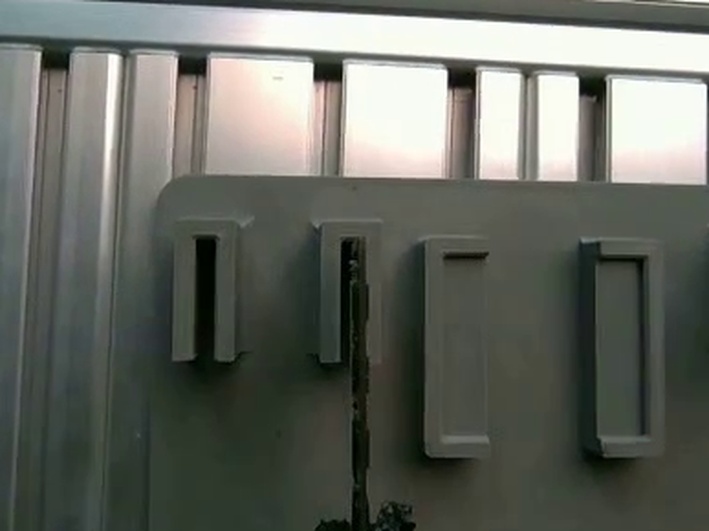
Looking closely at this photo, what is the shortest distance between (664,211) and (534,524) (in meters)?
0.096

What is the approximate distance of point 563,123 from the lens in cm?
21.7

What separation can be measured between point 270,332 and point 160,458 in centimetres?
4.6

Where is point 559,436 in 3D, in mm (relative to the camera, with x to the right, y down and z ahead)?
(57, 48, 207)

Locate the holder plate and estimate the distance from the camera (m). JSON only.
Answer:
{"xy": [279, 476], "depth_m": 0.200}

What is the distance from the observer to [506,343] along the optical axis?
0.677 feet

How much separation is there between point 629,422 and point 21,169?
0.597 feet

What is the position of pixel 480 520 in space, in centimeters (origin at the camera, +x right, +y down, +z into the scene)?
(3.5, 7.1, 20.5)

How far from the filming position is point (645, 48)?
0.721ft

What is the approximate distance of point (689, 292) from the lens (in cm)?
21.3

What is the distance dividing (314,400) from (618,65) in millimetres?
133

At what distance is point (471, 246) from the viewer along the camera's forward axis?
195mm

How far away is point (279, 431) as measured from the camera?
200 millimetres

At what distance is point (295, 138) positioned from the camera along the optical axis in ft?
0.680

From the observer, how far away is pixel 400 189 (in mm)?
205

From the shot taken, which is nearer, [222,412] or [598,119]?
[222,412]

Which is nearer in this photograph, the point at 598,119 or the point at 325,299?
the point at 325,299
